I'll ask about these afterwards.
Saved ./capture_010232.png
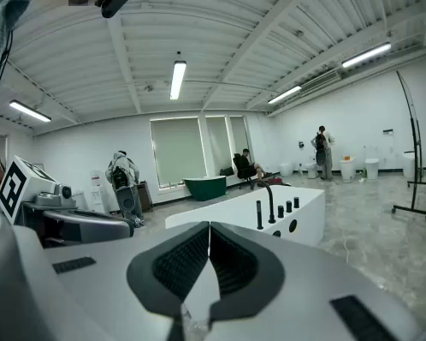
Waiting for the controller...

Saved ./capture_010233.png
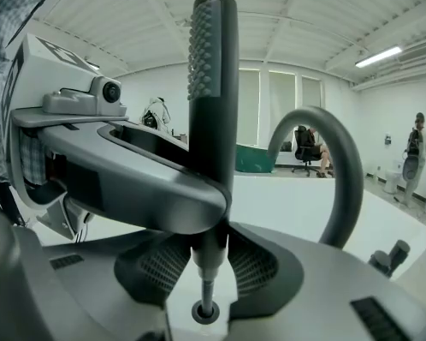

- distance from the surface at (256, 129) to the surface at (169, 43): 3.07 m
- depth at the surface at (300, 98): 2.69 m
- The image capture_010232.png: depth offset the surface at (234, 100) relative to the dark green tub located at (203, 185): 0.57 m
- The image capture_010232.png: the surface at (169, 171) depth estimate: 3.82 m
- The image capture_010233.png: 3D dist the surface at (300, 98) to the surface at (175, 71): 3.50 m
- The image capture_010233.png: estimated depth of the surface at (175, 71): 2.96 m
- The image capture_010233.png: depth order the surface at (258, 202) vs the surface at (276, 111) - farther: the surface at (276, 111)
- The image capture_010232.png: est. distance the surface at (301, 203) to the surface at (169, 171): 3.52 m
